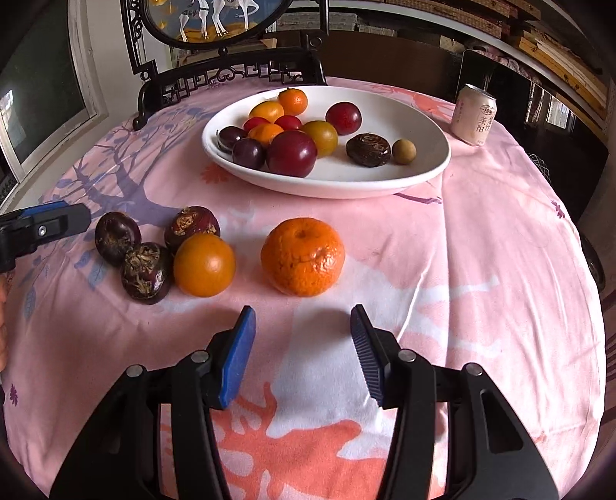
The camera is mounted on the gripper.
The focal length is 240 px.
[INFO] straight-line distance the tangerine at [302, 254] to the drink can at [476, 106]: 33.4cm.
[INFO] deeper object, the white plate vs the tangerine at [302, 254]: The white plate.
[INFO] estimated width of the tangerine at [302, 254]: 4.2cm.
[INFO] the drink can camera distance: 22.0cm.
